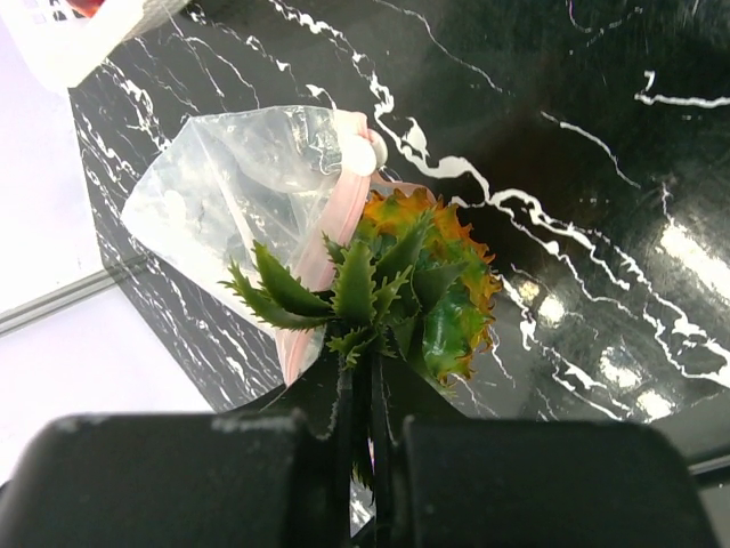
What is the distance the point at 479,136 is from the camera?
0.233 metres

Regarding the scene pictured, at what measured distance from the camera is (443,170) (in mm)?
257

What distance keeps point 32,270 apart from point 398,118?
0.831 meters

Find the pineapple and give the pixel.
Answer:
(424,291)

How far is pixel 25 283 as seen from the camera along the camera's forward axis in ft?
2.662

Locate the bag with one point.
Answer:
(234,188)

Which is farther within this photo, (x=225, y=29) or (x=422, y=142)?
(x=225, y=29)

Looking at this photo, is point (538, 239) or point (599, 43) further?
point (538, 239)

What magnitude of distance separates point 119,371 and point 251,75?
720mm

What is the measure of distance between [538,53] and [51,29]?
13.80 inches

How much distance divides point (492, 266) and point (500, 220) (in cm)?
2.9

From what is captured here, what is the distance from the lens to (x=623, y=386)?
241mm

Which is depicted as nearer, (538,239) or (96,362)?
(538,239)

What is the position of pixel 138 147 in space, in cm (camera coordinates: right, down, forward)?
(-27.7, -15.7, 53.1)

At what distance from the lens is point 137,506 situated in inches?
1.18

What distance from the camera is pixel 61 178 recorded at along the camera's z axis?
70.7 centimetres

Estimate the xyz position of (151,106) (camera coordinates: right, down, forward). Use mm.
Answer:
(-228, -180, 463)

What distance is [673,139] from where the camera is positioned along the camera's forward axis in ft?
0.581

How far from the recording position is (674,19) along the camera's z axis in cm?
16.1
